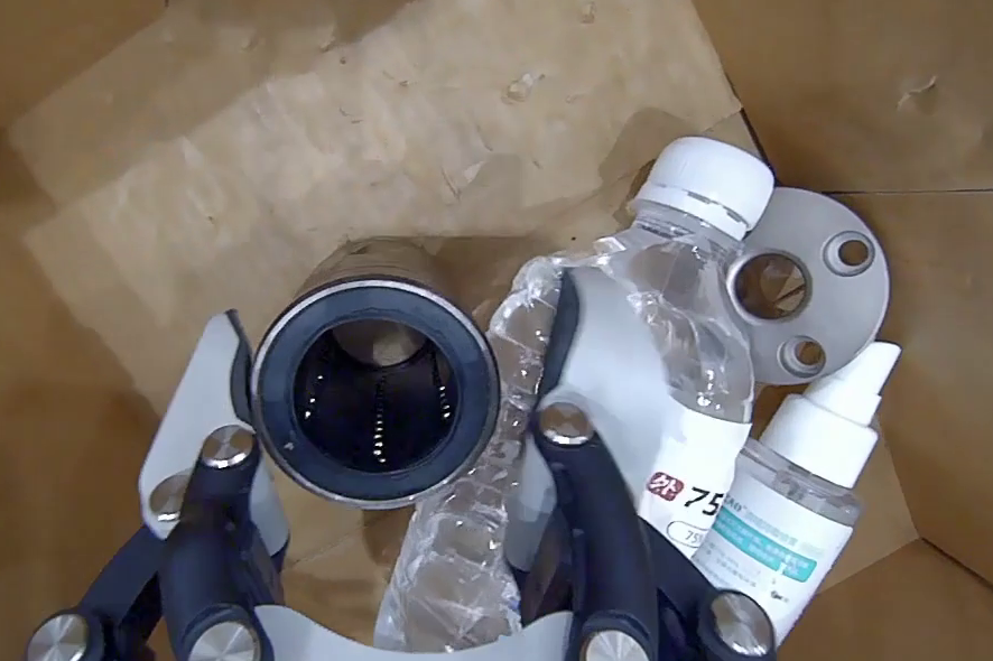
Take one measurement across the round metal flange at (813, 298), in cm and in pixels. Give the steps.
Physical size ≈ 5.3 cm
Edge pixels: (774, 189), (839, 369)
Size in the image = sqrt((839 - 774)^2 + (369 - 189)^2) = 191 px
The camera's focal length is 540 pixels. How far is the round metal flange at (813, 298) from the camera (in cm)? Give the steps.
Depth = focal length * physical size / size in the image = 540 * 5.3 / 191 = 15.0 cm
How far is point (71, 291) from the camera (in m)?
0.17
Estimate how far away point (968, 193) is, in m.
0.11
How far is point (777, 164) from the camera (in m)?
0.17
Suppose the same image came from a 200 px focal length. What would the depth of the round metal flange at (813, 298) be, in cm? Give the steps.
Depth = focal length * physical size / size in the image = 200 * 5.3 / 191 = 5.5 cm
